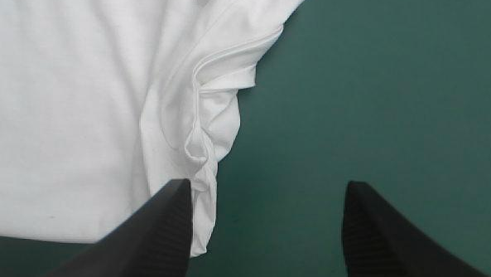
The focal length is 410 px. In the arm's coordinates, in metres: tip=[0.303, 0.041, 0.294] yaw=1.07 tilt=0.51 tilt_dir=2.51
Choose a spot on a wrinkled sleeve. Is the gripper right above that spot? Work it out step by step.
Wrinkled sleeve: pixel (224, 70)
Where the gripper would land: (244, 178)
Offset right in the picture: about -0.018 m
Offset up in the picture: about 0.081 m
Picture right, in the arm's axes = (cos(yaw), sin(yaw)) = (cos(1.07), sin(1.07)) = (0.480, 0.877)
Picture up, in the arm's axes = (-sin(yaw), cos(yaw)) = (-0.877, 0.480)
Move = offset right * picture right + offset up * picture up = -0.018 * (0.480, 0.877) + 0.081 * (-0.877, 0.480) = (-0.080, 0.023) m
New position = tip + move = (0.303, 0.041) + (-0.080, 0.023) = (0.223, 0.064) m
Distance to move = sqrt((-0.080)^2 + 0.023^2) = 0.083 m
Lined up (within 0.02 m)? 0.083 >= 0.02, so no
